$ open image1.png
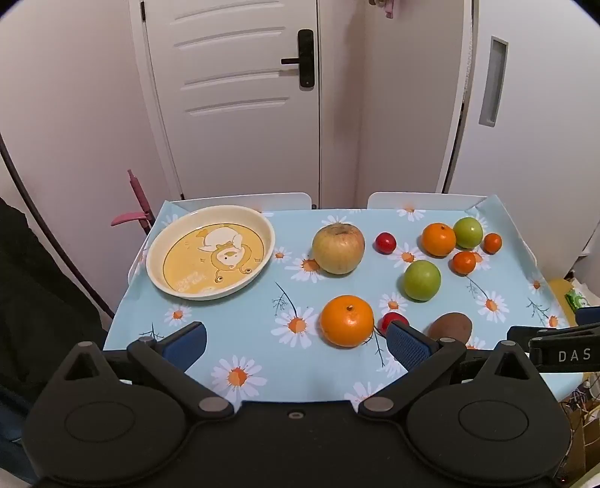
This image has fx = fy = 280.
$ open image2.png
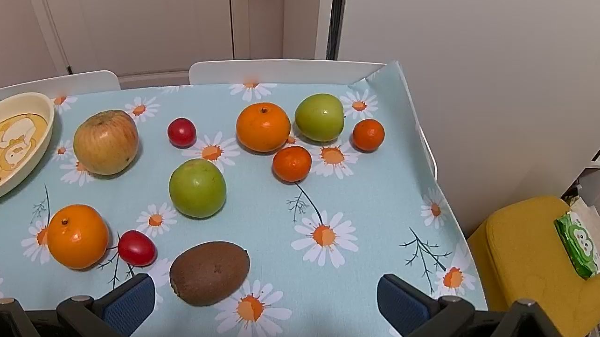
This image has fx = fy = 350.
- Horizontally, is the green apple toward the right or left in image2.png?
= left
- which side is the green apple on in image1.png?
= right
